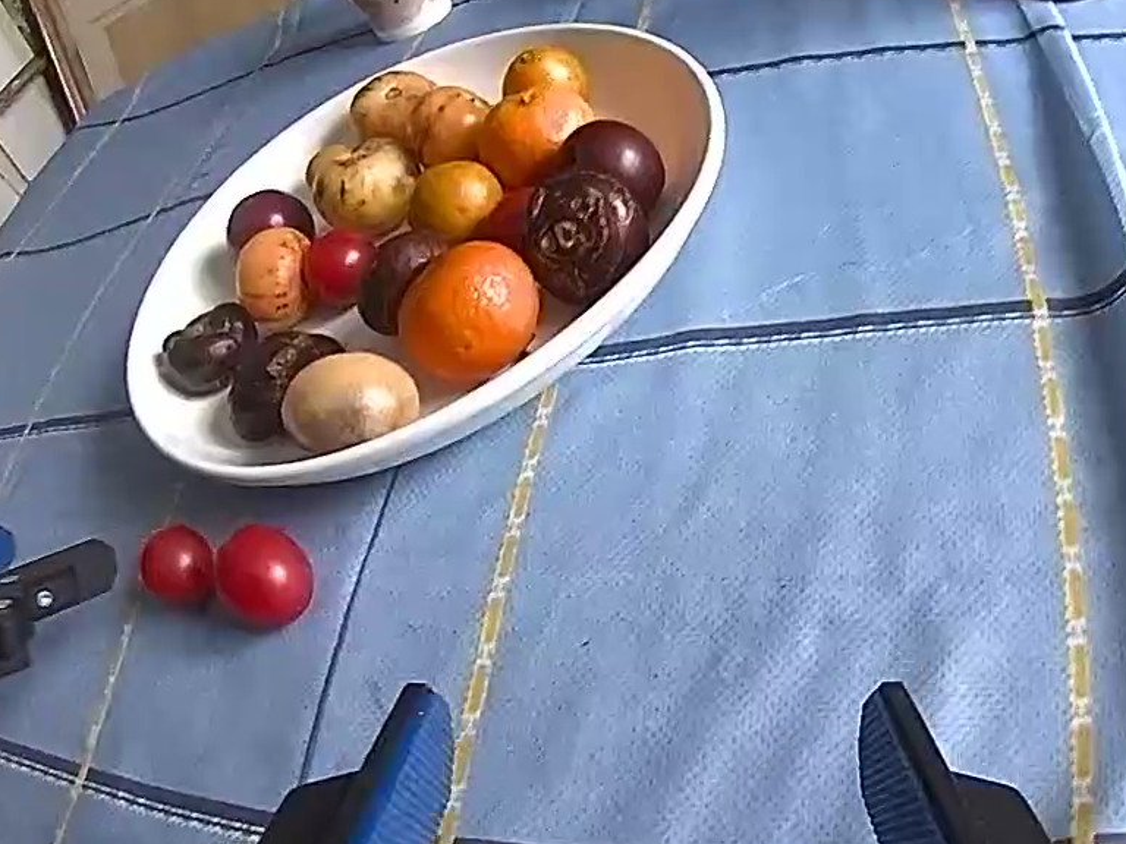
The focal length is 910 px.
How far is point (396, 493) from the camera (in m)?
0.288
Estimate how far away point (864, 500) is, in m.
0.240
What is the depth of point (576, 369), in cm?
29.7
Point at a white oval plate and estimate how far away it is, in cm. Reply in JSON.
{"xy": [641, 81], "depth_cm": 34.8}
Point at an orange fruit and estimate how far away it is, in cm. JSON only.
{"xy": [471, 312], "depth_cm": 26.3}
